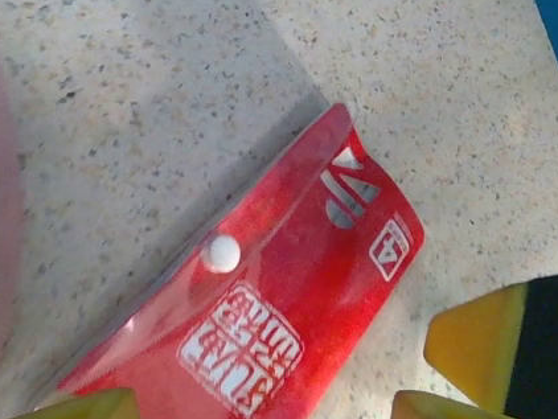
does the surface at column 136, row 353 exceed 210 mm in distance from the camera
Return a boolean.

False

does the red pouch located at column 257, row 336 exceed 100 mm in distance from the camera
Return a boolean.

True

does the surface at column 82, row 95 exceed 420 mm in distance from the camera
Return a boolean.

False

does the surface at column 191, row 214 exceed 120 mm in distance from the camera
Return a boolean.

True

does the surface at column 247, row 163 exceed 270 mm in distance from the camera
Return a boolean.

False

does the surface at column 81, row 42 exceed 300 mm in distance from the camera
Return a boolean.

False

